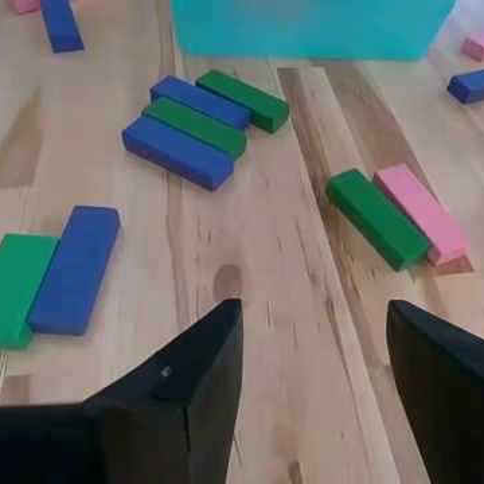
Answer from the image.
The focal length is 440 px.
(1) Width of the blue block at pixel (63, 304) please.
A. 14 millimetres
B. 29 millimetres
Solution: B
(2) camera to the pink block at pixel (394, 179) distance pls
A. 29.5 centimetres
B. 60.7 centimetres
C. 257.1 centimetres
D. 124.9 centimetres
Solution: A
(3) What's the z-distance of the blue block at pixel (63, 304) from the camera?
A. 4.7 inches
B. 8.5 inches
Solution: B
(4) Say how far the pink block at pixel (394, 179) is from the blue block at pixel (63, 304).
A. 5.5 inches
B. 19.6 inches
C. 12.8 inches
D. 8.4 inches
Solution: D
